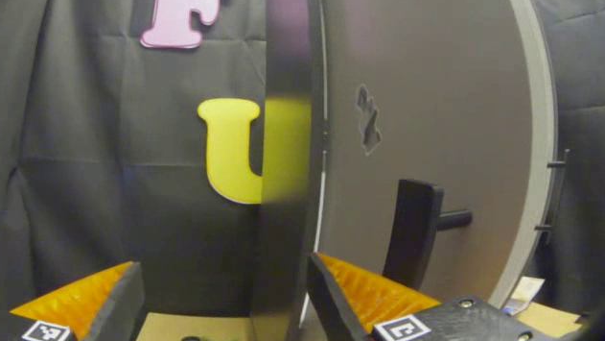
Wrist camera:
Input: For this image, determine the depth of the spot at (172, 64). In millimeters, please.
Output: Depth: 738mm.
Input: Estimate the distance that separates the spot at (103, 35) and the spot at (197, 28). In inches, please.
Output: 11.3in or so.
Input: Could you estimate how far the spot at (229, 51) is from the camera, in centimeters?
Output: 78.0cm or so.
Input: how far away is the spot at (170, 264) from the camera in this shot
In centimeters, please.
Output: Around 79.8cm.
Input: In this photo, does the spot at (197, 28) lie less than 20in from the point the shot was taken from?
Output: Nope.
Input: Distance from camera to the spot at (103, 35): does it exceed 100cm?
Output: Nope.
